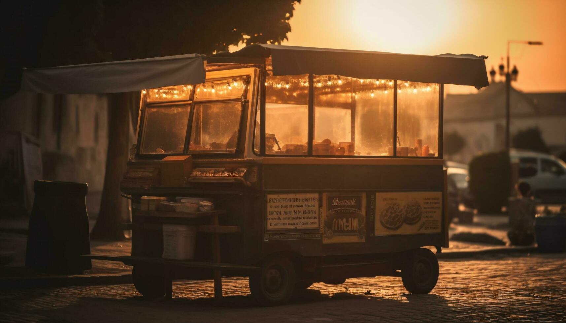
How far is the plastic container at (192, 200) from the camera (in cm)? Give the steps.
Edge pixels: (178, 200), (212, 201)
Real size ≈ 38.5 cm
Size in pixels = √((212 - 178)² + (201 - 200)²) = 34 px
Focal length ≈ 850 px
Distance = focal length × real size / size in pixels = 850 × 38.5 / 34 = 962.5 cm
